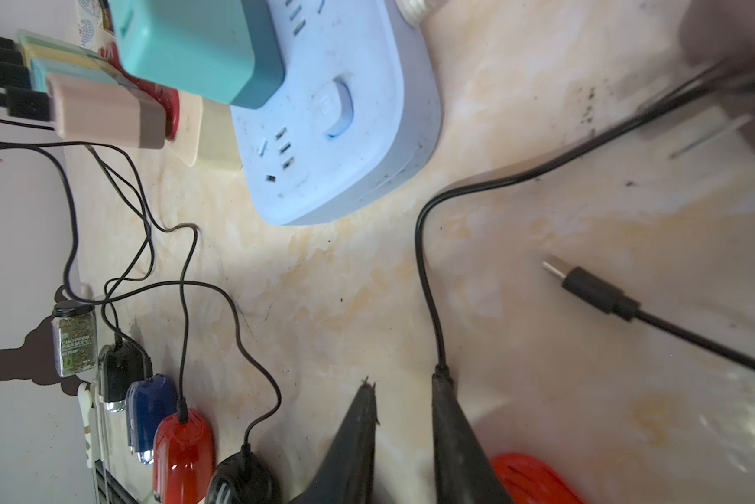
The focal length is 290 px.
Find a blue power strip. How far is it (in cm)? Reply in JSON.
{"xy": [340, 119], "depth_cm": 10.1}
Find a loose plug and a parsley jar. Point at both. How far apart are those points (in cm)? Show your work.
Loose plug: pixel (587, 292), depth ≈ 8.5 cm
Parsley jar: pixel (74, 339), depth ≈ 46.8 cm
Gap in the image plane ≈ 60.1 cm
Depth gap = 46.8 − 8.5 = 38.3 cm
Straight-line distance = √(gap in the image plane² + depth gap²) = √(60.1² + 38.3²) = 71.3 cm
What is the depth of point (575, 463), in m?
0.10
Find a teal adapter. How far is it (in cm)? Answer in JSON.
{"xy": [196, 37], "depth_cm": 9.5}
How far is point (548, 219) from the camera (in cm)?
9.7
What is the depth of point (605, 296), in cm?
8.3
